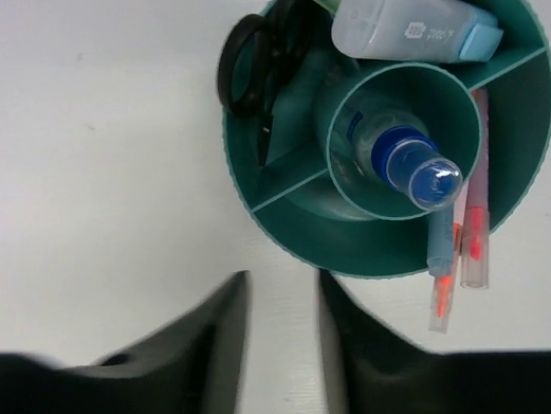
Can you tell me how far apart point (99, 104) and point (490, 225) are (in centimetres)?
24.3

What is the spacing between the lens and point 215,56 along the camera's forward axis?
265 millimetres

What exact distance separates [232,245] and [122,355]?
9.29 inches

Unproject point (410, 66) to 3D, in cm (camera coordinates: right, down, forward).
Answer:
(5.1, -5.3, 15.6)

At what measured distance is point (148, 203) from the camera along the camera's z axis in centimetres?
30.1

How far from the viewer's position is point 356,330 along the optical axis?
0.087 meters

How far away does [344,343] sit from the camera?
8.1cm

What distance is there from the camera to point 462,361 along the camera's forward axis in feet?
0.104

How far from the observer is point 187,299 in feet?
1.082

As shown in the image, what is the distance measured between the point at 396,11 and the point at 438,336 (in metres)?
0.290

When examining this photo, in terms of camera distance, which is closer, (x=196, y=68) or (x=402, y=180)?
(x=402, y=180)

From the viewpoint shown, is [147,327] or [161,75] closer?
[161,75]

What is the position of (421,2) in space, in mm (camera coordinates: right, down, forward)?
(50, -69, 142)

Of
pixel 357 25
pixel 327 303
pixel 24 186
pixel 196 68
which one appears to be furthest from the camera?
pixel 24 186

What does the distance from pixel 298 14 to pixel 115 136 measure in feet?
0.531

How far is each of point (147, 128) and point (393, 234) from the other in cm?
17.2

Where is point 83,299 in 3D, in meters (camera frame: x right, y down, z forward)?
(-0.150, 0.072, 0.330)

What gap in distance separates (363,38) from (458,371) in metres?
0.126

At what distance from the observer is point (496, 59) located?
18.0 cm

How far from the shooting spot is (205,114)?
27.7cm

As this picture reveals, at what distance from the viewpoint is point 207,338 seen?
0.086 meters

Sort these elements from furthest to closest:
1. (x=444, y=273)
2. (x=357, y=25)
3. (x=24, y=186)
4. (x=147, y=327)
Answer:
(x=147, y=327)
(x=24, y=186)
(x=444, y=273)
(x=357, y=25)

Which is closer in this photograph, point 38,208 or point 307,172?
point 307,172
